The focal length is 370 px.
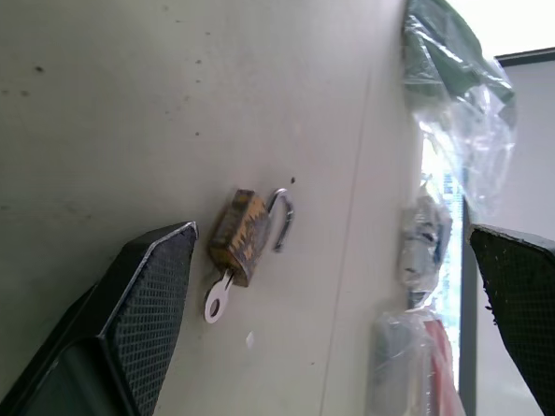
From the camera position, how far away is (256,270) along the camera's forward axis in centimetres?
14.9

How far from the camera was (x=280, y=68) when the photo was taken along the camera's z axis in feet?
0.530

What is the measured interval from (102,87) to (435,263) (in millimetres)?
460

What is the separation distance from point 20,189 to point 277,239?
0.109m

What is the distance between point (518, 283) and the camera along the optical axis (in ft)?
0.257

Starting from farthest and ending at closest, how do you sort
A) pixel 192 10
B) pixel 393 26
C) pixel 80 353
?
pixel 393 26, pixel 192 10, pixel 80 353

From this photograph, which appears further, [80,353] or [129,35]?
[129,35]

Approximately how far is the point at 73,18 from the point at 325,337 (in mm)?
207

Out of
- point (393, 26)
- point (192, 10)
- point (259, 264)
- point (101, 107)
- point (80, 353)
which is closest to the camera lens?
point (80, 353)

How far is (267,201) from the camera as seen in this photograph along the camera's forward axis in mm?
155

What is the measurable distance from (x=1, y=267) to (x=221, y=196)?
71 mm

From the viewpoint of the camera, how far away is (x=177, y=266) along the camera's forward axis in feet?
0.275

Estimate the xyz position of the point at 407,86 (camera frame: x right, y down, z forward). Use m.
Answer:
(0.157, -0.147, 0.449)

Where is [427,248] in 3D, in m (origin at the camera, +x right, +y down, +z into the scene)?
(0.183, 0.049, 0.454)

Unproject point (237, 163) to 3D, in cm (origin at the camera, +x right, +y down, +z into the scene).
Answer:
(-1.5, -1.7, 13.6)

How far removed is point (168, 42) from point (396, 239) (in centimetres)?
39.7

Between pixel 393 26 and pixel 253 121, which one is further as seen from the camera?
pixel 393 26

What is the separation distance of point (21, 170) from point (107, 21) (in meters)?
0.041

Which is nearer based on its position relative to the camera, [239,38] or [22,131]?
[22,131]

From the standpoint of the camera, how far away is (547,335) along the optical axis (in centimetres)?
7.0

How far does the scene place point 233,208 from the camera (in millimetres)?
125

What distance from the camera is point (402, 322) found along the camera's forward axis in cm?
35.8

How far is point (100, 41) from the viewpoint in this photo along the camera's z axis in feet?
0.270
